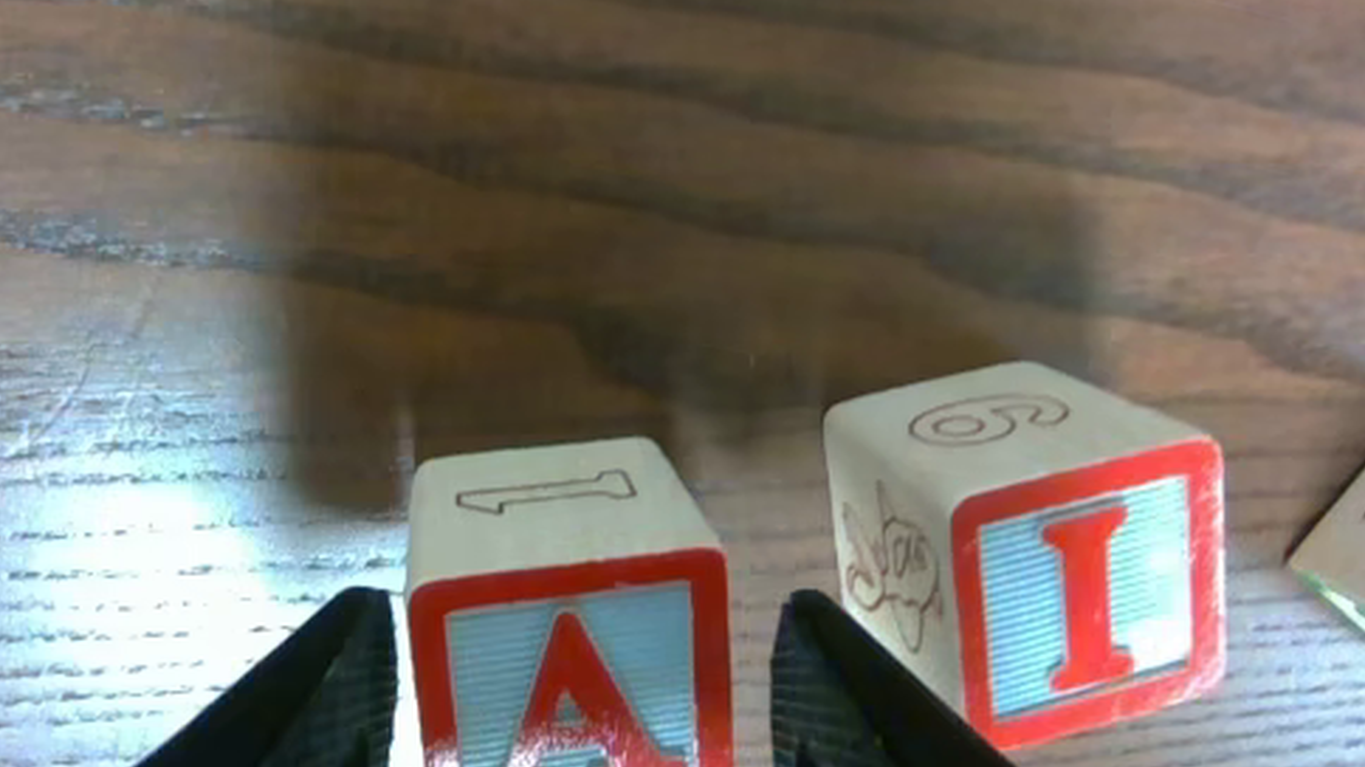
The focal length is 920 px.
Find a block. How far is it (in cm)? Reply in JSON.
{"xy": [1025, 489], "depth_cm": 8.8}
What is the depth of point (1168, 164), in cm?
11.7
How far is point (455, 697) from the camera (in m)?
0.081
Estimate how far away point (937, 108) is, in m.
0.111
